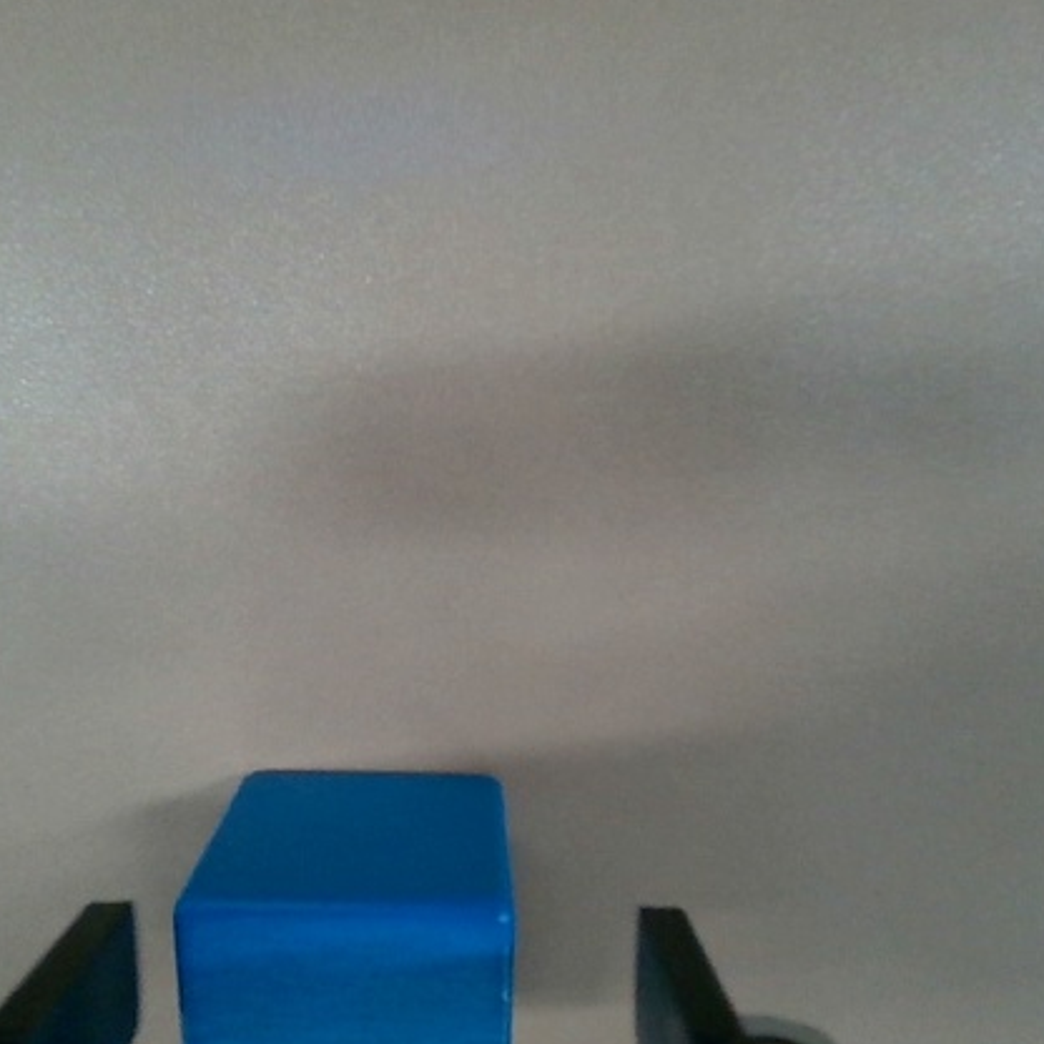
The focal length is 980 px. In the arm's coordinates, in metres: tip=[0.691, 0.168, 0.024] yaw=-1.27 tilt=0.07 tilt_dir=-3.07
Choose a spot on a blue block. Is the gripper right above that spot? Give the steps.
Blue block: at (350, 1000)
Spot straight below the gripper: (396, 942)
Offset right in the image ≈ -0.005 m
Offset up in the image ≈ 0.004 m
Image right, in the arm's axes = (cos(yaw), sin(yaw)) = (cos(-1.27), sin(-1.27)) = (0.296, -0.955)
Image up, in the arm's axes = (-sin(yaw), cos(yaw)) = (0.955, 0.296)
Move = offset right × image right + offset up × image up = -0.005 × (0.296, -0.955) + 0.004 × (0.955, 0.296) = (0.002, 0.006) m
New position = tip + move = (0.691, 0.168) + (0.002, 0.006) = (0.693, 0.174) m
Length of the move = √(0.002² + 0.006²) = 0.006 m
Lined up (within 0.02 m)? 0.006 < 0.02, so yes
